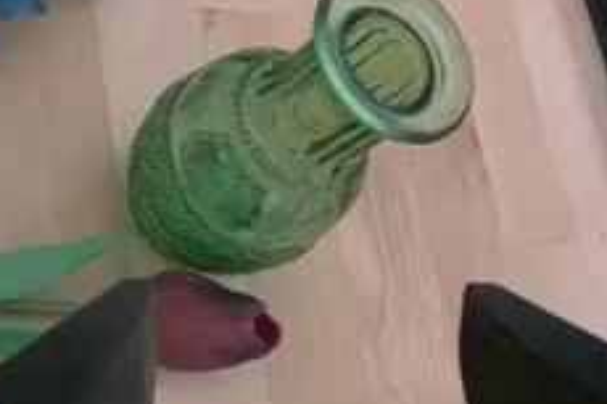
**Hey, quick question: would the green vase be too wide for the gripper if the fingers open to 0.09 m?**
No.

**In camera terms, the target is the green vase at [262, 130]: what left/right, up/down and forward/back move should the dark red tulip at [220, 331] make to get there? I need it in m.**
right: 0.013, up: 0.065 and back: 0.026

